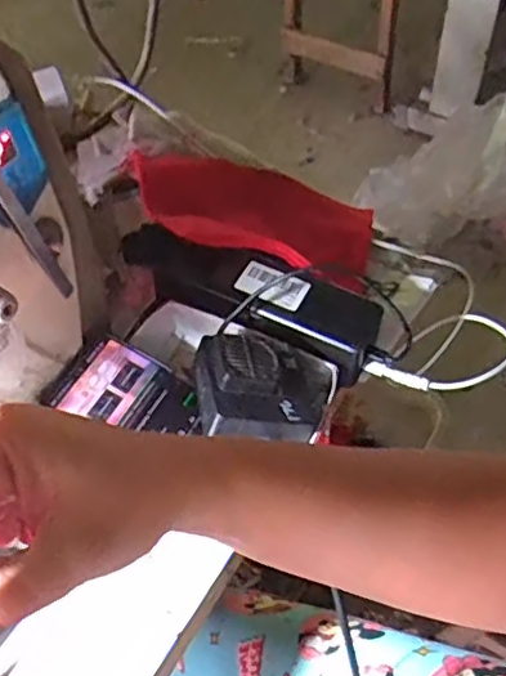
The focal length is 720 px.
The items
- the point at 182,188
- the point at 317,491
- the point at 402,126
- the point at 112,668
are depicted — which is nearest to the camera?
the point at 317,491

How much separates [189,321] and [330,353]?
11.5 centimetres

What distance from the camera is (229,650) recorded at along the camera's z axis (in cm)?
56.0

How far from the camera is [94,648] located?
1.389 ft

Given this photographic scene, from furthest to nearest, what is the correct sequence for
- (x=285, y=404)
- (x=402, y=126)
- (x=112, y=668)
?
(x=402, y=126)
(x=285, y=404)
(x=112, y=668)

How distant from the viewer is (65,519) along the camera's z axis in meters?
0.24

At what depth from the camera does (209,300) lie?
1.803ft

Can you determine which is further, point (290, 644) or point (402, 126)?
point (402, 126)

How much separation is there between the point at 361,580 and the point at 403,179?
151.9 cm

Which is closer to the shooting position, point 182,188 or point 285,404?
point 285,404

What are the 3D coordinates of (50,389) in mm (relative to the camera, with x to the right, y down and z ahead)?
(-134, 37, 491)

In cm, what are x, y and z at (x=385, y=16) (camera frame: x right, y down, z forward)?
(35.4, -82.2, 201.8)

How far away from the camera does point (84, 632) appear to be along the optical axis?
429 millimetres

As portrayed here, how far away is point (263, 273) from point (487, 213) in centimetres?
138.5

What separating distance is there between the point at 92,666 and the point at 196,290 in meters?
0.27

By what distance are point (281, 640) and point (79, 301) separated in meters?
0.30

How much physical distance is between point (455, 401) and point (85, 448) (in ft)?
3.28

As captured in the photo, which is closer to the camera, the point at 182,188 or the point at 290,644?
the point at 290,644

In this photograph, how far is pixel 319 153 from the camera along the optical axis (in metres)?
1.97

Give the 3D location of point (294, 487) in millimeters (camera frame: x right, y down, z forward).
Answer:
(18, 64, 300)

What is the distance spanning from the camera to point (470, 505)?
0.32m

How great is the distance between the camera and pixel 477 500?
1.057 ft

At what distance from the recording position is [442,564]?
1.047ft
